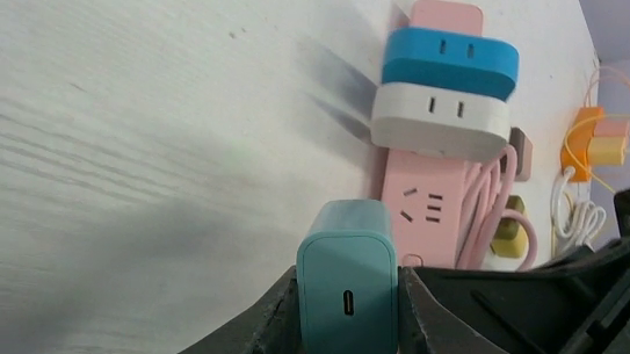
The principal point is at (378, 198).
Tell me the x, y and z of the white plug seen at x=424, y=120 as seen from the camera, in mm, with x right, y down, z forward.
(20, -35, 202)
